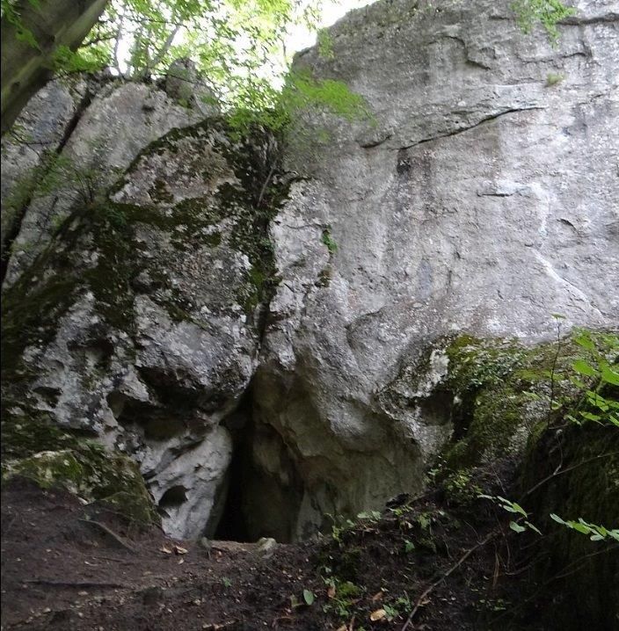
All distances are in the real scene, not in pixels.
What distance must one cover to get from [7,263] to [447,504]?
6274 mm

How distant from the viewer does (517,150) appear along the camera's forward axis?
25.2 feet

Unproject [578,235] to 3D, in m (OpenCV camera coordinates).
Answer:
(3.50, -1.04, 6.94)

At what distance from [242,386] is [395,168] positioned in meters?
4.02

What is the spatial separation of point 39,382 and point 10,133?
10.0ft

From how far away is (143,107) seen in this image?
29.2ft

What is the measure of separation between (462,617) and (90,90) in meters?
9.32

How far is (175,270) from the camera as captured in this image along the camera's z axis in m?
6.32

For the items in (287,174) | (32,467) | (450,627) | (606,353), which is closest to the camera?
(450,627)

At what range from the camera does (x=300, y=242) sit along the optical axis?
749 cm

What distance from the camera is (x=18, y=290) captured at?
19.0 feet

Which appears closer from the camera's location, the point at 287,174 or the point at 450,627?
the point at 450,627

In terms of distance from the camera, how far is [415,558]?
12.8ft

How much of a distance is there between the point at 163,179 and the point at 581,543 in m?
6.10

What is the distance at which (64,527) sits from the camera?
4.01 m

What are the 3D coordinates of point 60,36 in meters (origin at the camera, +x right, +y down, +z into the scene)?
(-1.49, -1.67, 3.21)

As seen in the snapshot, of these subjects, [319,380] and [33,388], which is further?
[319,380]

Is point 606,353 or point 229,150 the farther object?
point 229,150

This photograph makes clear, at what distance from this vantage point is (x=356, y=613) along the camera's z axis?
356cm

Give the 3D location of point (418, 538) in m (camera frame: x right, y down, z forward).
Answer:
(0.82, 1.68, 4.03)

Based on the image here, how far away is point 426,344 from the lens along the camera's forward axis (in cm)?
643

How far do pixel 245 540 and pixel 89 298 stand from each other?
4967mm

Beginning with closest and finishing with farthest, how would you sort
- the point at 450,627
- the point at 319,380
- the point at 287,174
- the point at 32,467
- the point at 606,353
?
the point at 450,627 < the point at 32,467 < the point at 606,353 < the point at 319,380 < the point at 287,174
